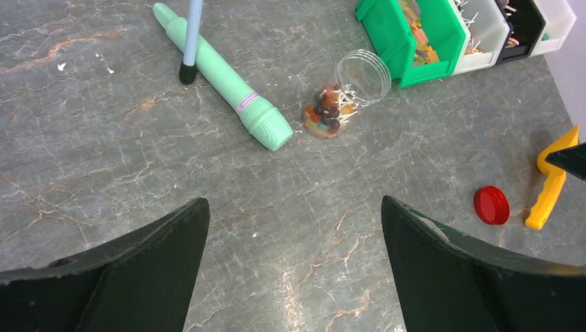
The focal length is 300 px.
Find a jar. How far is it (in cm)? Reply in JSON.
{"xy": [356, 86], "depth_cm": 32.1}
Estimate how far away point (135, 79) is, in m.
0.355
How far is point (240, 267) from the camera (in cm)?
33.8
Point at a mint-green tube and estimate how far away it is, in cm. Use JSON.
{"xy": [267, 126], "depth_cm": 35.1}
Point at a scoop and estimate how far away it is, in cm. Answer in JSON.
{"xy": [542, 209], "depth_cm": 49.8}
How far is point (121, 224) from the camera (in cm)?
31.0
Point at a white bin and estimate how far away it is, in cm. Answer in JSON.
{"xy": [560, 29], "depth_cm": 63.6}
